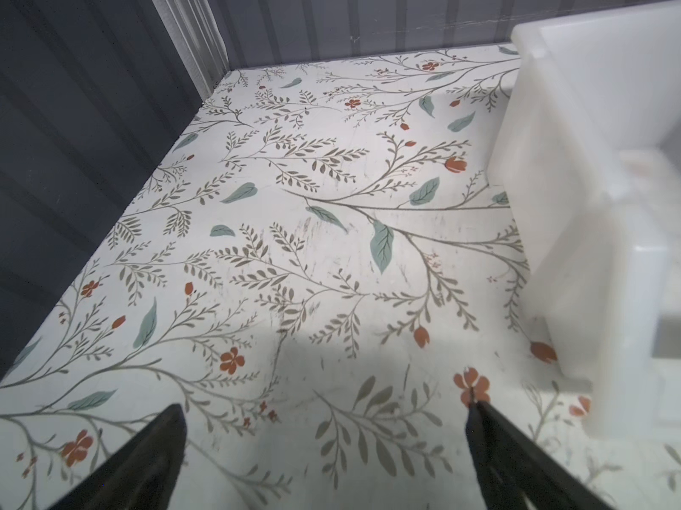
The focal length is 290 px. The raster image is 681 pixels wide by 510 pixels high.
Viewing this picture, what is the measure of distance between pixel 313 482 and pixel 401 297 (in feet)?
0.312

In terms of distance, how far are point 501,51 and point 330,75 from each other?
0.177m

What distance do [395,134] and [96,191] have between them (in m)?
0.295

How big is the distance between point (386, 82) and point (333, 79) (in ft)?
0.206

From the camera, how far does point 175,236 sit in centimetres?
22.5

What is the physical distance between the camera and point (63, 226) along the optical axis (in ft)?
0.817

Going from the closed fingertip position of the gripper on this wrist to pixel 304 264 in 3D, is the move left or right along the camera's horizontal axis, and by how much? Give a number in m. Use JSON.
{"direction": "left", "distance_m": 0.019}

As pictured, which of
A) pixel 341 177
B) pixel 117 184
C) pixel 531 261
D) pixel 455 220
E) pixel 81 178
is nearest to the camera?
pixel 531 261

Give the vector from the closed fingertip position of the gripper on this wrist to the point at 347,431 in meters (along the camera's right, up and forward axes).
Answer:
(0.008, -0.028, 0.043)

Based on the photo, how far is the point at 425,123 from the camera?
0.830 feet

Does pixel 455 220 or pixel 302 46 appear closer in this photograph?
pixel 455 220

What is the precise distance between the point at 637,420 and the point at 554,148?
0.098m

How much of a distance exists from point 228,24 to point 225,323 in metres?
0.398

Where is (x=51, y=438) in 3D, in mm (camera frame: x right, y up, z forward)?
(-163, -97, 152)

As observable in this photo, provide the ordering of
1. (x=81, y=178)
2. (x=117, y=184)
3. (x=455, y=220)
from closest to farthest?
(x=455, y=220)
(x=81, y=178)
(x=117, y=184)

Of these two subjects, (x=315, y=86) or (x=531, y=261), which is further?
(x=315, y=86)

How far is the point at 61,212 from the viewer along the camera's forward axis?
0.247 m

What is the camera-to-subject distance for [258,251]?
0.204 meters

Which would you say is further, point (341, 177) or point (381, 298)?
point (341, 177)

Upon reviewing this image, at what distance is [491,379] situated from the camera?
0.456ft

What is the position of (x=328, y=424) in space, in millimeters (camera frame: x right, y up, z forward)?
(-6, -78, 140)

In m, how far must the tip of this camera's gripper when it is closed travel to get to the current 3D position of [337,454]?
0.053

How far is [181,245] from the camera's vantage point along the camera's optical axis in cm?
21.8

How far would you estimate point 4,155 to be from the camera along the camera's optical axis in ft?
0.682

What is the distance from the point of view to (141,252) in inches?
8.69

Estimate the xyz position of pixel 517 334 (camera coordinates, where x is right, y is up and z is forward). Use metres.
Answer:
(0.087, -0.037, 0.147)

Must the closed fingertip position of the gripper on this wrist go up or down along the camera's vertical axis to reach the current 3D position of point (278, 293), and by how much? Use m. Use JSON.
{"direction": "up", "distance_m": 0.028}
